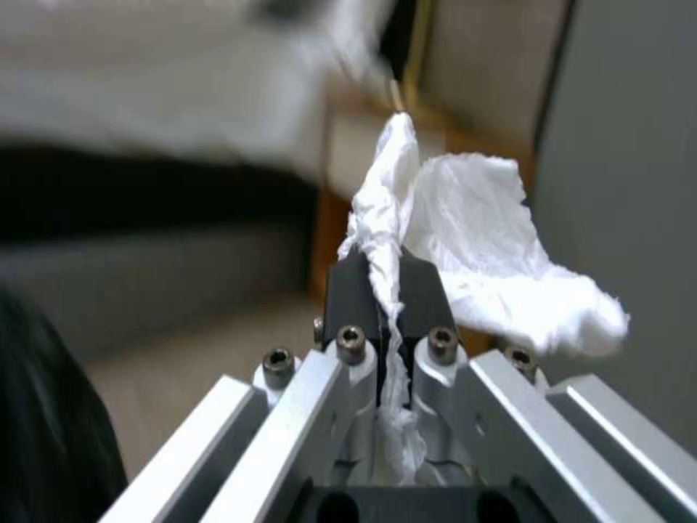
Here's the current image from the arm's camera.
1. Please report the distance between the lens and point <62, 218>. Report lengths in cm. Roughly is fine. Leave out the unit.
55
2. Tell me the distance between the camera and point <169, 278>. Report lengths in cm. Roughly is fine. Leave out the unit.
68
3. Depth to point <363, 155>, please. Report lengths in cm. Roughly is fine. Leave out the unit.
79
4. Say the depth of point <267, 276>. Report lengths in cm. Roughly is fine. Leave out the unit.
85
5. What's the depth to point <91, 331>, in cm? Roughly is fine. Leave out the unit.
61
6. how about point <110, 239>, is it farther than 100cm from the camera
Reply YES or NO.
NO.
7. how far point <169, 278> from point <363, 155>
Report lengths in cm. Roughly is fine. Leave out the unit.
44
